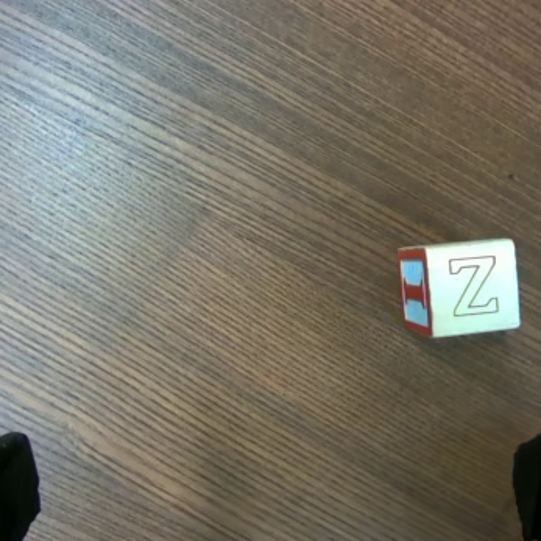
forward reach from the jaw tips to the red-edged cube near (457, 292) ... 7 cm.
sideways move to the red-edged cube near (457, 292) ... Right 6 cm.
